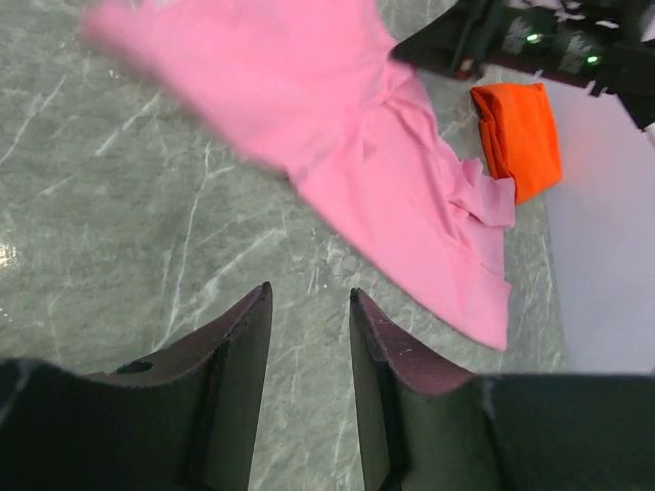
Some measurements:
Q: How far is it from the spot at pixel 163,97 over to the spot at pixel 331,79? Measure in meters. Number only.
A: 0.186
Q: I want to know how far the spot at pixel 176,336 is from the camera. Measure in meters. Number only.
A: 0.307
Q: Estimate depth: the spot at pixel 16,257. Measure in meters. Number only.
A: 0.250
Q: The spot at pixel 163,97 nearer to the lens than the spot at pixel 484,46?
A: yes
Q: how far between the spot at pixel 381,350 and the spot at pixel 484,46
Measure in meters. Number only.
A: 0.406
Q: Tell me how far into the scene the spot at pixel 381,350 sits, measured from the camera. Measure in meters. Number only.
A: 0.087
